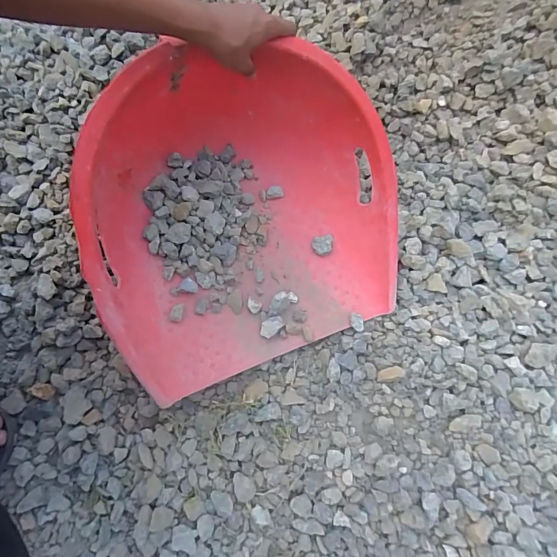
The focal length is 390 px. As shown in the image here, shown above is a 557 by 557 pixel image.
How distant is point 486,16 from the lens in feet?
2.138

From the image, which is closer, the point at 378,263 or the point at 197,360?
the point at 197,360

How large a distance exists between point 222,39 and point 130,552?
625mm

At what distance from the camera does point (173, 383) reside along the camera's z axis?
0.503m

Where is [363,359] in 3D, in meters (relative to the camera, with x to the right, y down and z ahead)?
(0.121, 0.116, 0.603)

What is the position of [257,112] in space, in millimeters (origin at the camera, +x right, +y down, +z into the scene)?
(-32, -245, 548)

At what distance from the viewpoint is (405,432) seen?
1.931 feet

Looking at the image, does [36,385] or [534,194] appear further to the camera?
[534,194]

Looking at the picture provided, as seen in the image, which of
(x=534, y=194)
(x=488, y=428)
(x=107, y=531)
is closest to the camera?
(x=107, y=531)

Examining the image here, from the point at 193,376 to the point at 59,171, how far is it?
378 mm

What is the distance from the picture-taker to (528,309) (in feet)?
1.950

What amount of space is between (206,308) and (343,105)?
13.05 inches

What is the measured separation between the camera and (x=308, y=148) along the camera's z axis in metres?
0.571

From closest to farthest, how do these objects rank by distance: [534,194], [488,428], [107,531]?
[107,531] < [488,428] < [534,194]

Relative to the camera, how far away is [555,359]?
593 mm

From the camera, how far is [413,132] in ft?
2.289

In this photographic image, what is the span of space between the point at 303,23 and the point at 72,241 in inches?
22.44

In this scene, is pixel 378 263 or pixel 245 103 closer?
pixel 245 103

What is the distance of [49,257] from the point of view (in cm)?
53.9

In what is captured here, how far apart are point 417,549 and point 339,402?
194 millimetres

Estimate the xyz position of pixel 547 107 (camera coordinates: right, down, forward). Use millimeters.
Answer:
(436, -283, 660)

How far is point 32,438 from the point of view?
51.1cm

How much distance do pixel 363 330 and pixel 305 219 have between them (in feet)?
0.618
